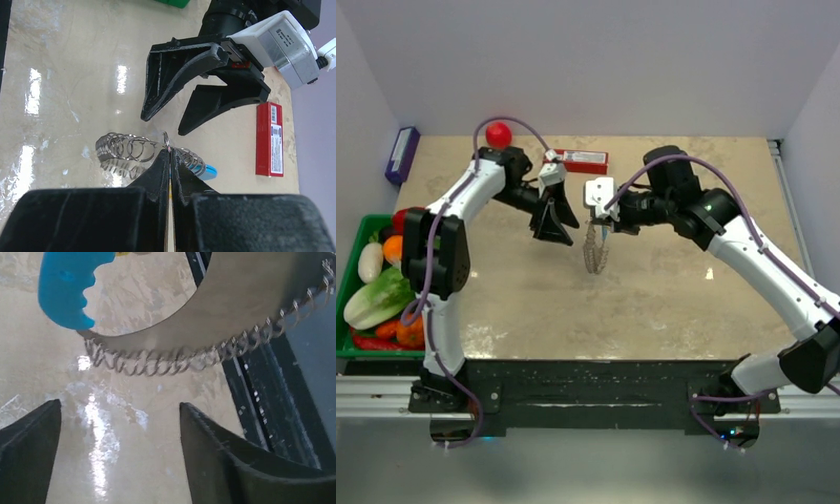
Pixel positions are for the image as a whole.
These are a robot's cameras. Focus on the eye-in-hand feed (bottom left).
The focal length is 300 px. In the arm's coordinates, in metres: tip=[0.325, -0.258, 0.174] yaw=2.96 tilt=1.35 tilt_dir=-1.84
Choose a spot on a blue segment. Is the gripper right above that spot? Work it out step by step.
Blue segment: pixel (89, 252)
Spot straight below the gripper: (66, 461)
Offset right in the picture ≈ -0.031 m (as if seen from straight overhead; perspective puts the point's pixel right of the landing spot)
Offset up in the picture ≈ 0.045 m
Picture right, in the arm's axes = (cos(yaw), sin(yaw)) = (cos(2.96), sin(2.96)) = (-0.984, 0.181)
Picture up, in the arm's axes = (-sin(yaw), cos(yaw)) = (-0.181, -0.984)
Move = offset right × picture right + offset up × picture up = -0.031 × (-0.984, 0.181) + 0.045 × (-0.181, -0.984) = (0.022, -0.050) m
Goal = tip + move = (0.325, -0.258) + (0.022, -0.050) = (0.347, -0.308) m
Distance to move = √(0.022² + (-0.050)²) = 0.055 m
Lined up (within 0.02 m)? 0.055 ≥ 0.02, so no
